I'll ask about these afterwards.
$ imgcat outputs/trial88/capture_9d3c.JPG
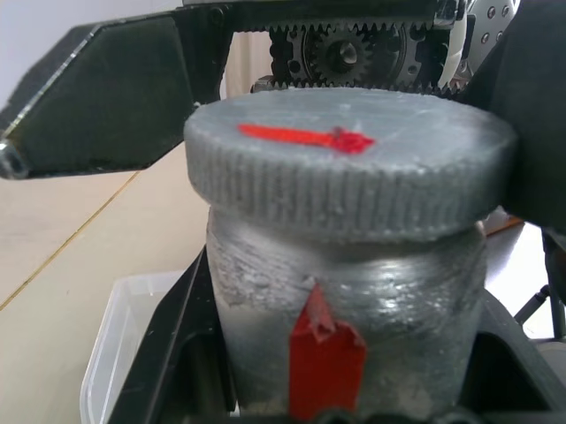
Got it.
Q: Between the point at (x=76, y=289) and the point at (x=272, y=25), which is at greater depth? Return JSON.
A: {"answer": "point at (x=76, y=289)"}
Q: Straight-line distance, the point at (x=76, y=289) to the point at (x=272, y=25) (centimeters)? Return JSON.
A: {"answer_cm": 27.3}
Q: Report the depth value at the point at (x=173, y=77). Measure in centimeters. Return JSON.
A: {"answer_cm": 7.6}
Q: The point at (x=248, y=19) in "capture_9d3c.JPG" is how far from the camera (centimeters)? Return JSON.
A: {"answer_cm": 9.6}
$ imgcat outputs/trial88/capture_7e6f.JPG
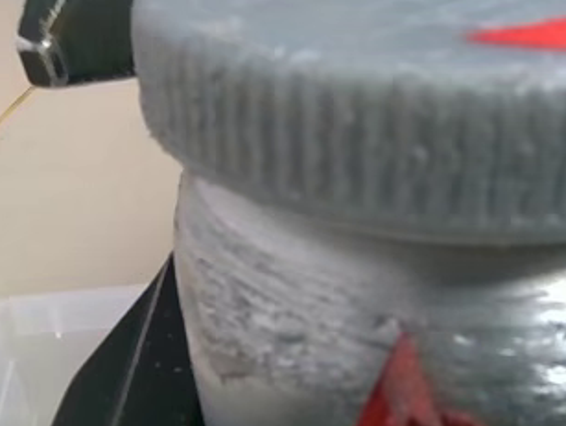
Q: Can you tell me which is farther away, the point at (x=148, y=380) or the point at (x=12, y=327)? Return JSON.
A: {"answer": "point at (x=12, y=327)"}
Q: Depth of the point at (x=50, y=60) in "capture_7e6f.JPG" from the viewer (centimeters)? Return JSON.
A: {"answer_cm": 6.7}
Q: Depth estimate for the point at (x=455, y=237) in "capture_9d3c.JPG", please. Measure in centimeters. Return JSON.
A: {"answer_cm": 5.6}
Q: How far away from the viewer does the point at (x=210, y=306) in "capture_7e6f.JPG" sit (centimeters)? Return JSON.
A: {"answer_cm": 6.0}
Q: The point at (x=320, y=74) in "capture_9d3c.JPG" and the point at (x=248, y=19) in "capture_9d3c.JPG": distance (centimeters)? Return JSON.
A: {"answer_cm": 2.5}
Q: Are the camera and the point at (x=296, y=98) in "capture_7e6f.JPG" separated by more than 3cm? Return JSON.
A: {"answer": true}
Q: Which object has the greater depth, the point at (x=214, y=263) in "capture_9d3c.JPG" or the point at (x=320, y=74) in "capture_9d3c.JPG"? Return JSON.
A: {"answer": "point at (x=320, y=74) in \"capture_9d3c.JPG\""}
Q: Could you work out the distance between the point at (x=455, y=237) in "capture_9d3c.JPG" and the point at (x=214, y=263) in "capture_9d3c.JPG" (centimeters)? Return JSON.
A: {"answer_cm": 4.0}
